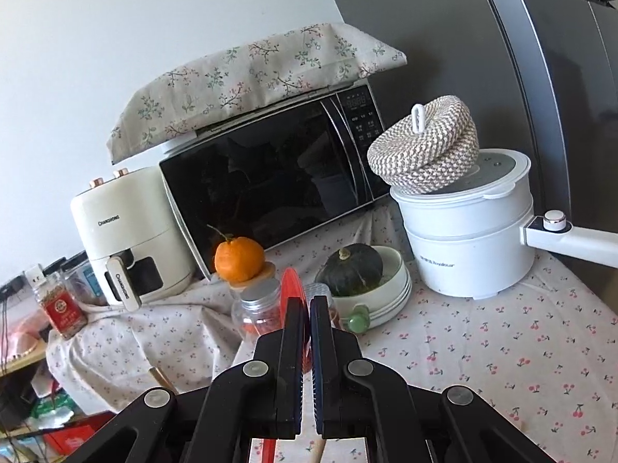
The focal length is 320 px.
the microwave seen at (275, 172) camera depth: 59.6 cm
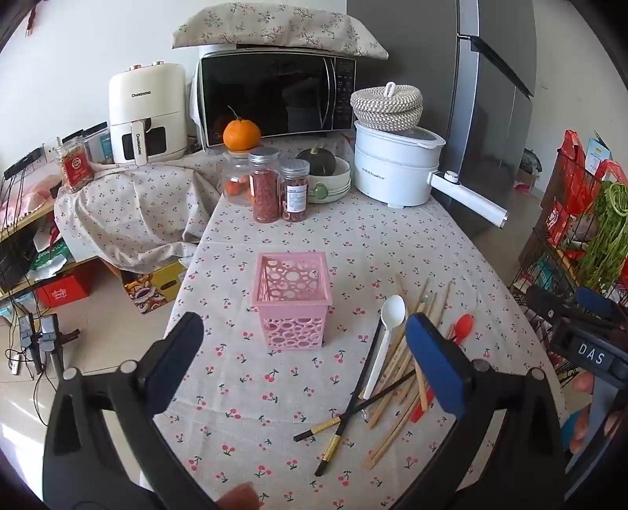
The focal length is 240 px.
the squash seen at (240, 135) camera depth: 45.4 cm
